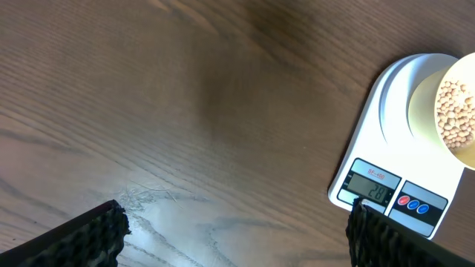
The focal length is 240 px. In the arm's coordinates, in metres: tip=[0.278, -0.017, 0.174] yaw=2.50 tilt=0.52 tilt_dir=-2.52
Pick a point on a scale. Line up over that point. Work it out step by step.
Scale: at (395, 171)
Going straight down, the gripper lands at: (210, 169)
Error right in the picture ≈ 0.219 m
Error up in the picture ≈ -0.002 m
Picture right, in the arm's axes = (cos(yaw), sin(yaw)) = (cos(2.50), sin(2.50)) = (-0.801, 0.598)
Picture up, in the arm's axes = (-sin(yaw), cos(yaw)) = (-0.598, -0.801)
Move = error right × picture right + error up × picture up = 0.219 × (-0.801, 0.598) + (-0.002) × (-0.598, -0.801) = (-0.174, 0.133) m
Target = tip + move = (0.278, -0.017) + (-0.174, 0.133) = (0.104, 0.116) m
Distance to move = √((-0.174)² + 0.133²) = 0.219 m
Lined up to begin with (within 0.02 m)? 0.219 ≥ 0.02, so no
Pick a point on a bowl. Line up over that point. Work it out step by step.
Bowl: at (423, 117)
Going straight down, the gripper lands at: (210, 169)
Error right in the picture ≈ 0.210 m
Error up in the picture ≈ 0.058 m
Picture right, in the arm's axes = (cos(yaw), sin(yaw)) = (cos(2.50), sin(2.50)) = (-0.801, 0.598)
Picture up, in the arm's axes = (-sin(yaw), cos(yaw)) = (-0.598, -0.801)
Move = error right × picture right + error up × picture up = 0.210 × (-0.801, 0.598) + 0.058 × (-0.598, -0.801) = (-0.203, 0.079) m
Target = tip + move = (0.278, -0.017) + (-0.203, 0.079) = (0.075, 0.062) m
Distance to move = √((-0.203)² + 0.079²) = 0.218 m
Lined up to begin with (within 0.02 m)? 0.218 ≥ 0.02, so no
